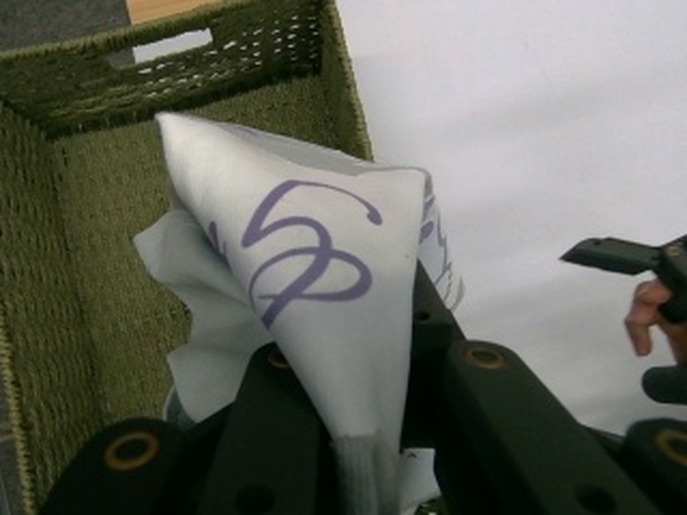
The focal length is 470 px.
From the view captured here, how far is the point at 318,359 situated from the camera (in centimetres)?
6.9

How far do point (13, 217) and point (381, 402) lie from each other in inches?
13.45

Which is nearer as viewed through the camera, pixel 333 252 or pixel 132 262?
pixel 333 252

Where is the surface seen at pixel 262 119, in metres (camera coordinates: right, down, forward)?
(-0.071, -0.122, 0.405)

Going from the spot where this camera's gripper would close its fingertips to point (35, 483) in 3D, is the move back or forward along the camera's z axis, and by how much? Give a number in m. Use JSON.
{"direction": "forward", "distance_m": 0.161}

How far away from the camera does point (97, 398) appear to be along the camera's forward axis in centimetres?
37.6

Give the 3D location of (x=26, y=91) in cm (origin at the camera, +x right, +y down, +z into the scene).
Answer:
(-23.7, -12.4, 33.0)

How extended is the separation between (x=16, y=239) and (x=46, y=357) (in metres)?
0.085

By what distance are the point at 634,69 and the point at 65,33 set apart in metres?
1.174

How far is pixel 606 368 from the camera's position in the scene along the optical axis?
0.424 m

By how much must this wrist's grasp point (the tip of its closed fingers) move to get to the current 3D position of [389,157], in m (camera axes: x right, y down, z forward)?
(0.038, -0.092, 0.310)

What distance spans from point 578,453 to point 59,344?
14.43 inches

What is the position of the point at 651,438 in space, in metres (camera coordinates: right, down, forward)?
(0.040, 0.023, 0.063)

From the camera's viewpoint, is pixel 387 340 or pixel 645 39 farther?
pixel 645 39

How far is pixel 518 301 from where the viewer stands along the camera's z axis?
42.2 cm

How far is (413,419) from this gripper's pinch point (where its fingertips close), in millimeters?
40

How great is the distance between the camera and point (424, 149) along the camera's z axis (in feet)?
1.396

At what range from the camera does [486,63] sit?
43.6 centimetres

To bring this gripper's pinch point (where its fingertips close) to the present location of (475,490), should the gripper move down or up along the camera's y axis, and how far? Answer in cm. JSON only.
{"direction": "down", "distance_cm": 3.1}

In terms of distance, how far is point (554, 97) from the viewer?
0.439 m

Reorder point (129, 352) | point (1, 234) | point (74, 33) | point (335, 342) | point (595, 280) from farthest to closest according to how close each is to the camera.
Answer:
point (74, 33)
point (595, 280)
point (129, 352)
point (1, 234)
point (335, 342)

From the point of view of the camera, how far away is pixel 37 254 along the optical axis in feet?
1.091

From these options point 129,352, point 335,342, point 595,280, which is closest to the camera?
point 335,342

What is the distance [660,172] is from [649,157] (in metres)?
0.017

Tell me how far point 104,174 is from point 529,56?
1.310ft

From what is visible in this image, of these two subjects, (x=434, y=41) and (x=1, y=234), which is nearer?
(x=1, y=234)

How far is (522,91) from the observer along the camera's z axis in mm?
437
